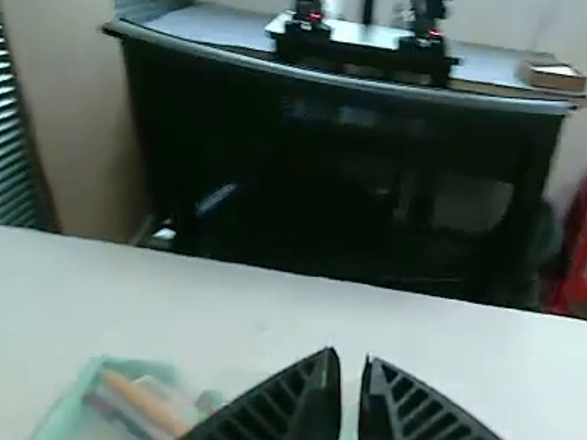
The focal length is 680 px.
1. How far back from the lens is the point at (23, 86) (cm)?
Roughly 122.7 centimeters.
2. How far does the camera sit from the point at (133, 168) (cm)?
Roughly 167.8 centimeters.
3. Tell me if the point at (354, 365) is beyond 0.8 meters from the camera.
No.
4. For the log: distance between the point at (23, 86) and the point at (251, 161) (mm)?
Roughly 647 millimeters.
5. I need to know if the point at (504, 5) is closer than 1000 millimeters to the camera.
No.
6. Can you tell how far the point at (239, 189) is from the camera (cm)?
Roughly 78.4 centimeters.
